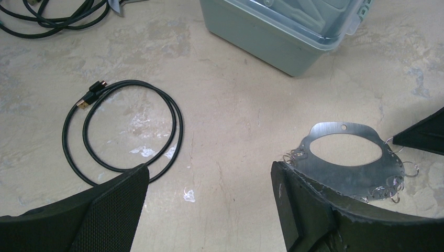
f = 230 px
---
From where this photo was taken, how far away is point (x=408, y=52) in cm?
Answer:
39.5 cm
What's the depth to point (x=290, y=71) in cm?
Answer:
35.6 cm
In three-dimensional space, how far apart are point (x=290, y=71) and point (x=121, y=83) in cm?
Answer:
27.0 cm
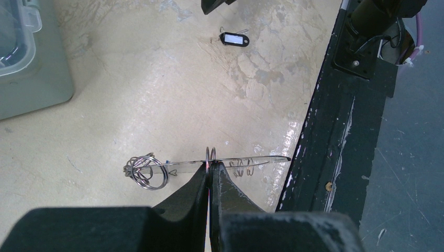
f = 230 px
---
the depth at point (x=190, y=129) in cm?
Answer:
32.0 cm
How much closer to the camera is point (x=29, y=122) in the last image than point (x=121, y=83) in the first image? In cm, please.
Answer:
5.9 cm
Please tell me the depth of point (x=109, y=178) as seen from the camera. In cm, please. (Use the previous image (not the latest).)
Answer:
32.3 cm
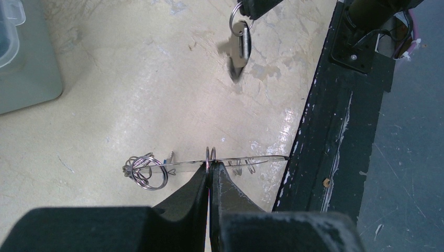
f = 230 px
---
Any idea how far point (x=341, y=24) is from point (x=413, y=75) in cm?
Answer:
14.9 cm
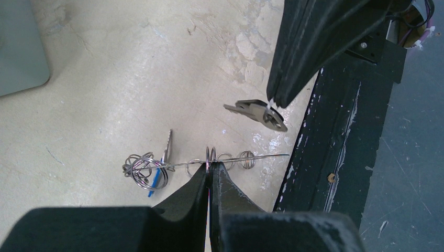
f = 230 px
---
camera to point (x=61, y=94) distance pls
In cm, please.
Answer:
27.6 cm
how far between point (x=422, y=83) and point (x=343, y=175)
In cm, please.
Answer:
20.5 cm
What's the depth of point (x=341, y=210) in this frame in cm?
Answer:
28.9 cm
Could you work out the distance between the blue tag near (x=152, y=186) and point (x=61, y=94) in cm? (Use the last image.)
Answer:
16.2 cm
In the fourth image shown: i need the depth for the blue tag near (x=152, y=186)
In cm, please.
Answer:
26.8 cm
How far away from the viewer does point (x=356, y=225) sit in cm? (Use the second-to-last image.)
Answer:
29.8 cm
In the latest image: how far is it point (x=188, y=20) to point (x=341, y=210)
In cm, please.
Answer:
33.3 cm
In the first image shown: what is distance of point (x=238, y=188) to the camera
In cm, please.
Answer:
32.5 cm
